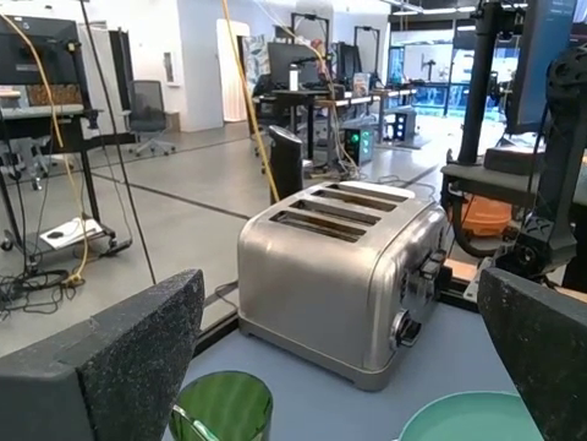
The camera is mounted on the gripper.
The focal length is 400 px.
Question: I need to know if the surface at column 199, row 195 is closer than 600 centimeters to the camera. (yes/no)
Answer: Yes

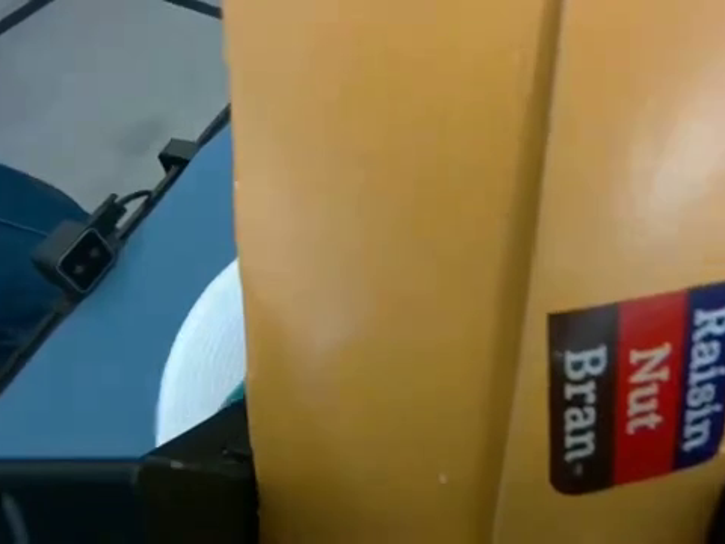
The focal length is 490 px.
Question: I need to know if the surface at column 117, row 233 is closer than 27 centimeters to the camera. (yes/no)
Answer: No

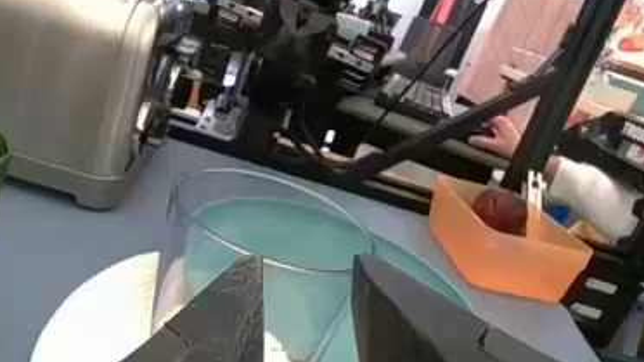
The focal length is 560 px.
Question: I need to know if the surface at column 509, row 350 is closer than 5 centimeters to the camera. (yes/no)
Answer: No

